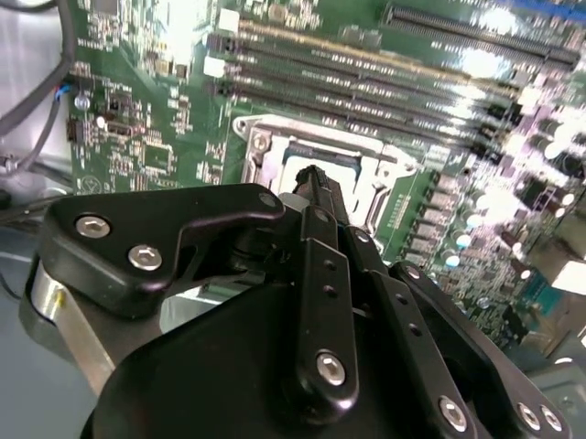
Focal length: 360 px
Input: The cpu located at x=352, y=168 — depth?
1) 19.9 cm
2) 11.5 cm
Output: 1
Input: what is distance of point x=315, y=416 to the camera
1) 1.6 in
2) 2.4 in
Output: 2
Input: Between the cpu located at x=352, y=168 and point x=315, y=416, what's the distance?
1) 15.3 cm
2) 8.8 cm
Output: 1
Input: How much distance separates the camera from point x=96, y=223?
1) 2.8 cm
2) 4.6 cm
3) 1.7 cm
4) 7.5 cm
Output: 4
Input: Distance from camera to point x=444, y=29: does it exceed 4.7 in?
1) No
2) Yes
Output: 2
